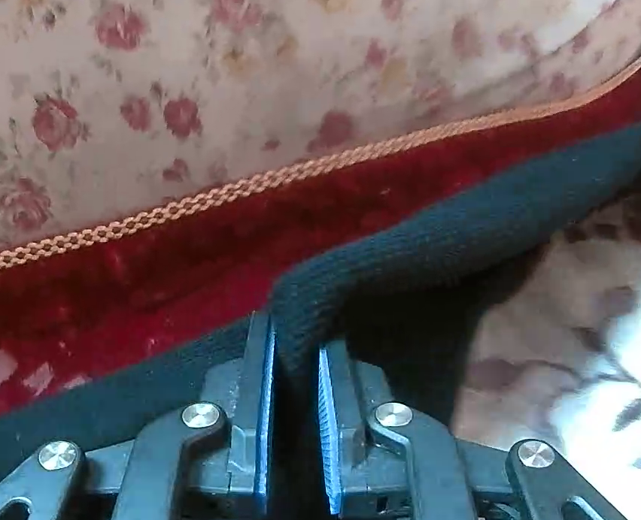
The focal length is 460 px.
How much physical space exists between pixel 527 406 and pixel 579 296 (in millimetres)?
74

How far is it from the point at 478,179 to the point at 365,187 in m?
0.09

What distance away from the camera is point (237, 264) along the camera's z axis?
0.25m

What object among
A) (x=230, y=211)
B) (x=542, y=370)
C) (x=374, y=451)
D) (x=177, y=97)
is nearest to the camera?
(x=374, y=451)

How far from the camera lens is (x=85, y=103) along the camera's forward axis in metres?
0.21

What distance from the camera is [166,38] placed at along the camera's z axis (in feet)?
0.70

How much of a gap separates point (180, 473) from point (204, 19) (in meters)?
0.23

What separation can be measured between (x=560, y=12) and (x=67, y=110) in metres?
0.38

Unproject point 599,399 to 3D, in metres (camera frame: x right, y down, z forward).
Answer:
(0.133, 0.069, 0.185)

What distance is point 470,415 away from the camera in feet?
0.62

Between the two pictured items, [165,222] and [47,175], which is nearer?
[47,175]

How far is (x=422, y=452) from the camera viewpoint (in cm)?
7.2

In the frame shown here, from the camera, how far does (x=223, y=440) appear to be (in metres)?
0.08

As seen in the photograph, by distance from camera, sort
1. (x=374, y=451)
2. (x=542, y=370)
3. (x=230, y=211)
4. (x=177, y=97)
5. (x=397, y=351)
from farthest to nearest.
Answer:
(x=230, y=211) > (x=177, y=97) > (x=542, y=370) > (x=397, y=351) > (x=374, y=451)

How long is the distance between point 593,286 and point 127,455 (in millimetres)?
245

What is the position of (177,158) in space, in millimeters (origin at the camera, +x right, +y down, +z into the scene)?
(-78, -55, 238)

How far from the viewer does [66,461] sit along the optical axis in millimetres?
64

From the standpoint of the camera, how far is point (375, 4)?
0.25m

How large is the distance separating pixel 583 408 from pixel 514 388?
37 mm

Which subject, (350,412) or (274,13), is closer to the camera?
(350,412)

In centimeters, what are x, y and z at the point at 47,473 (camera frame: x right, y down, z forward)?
(-4.4, 3.6, 6.1)

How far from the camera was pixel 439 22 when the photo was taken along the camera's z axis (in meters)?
0.27

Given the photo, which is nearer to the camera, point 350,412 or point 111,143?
point 350,412
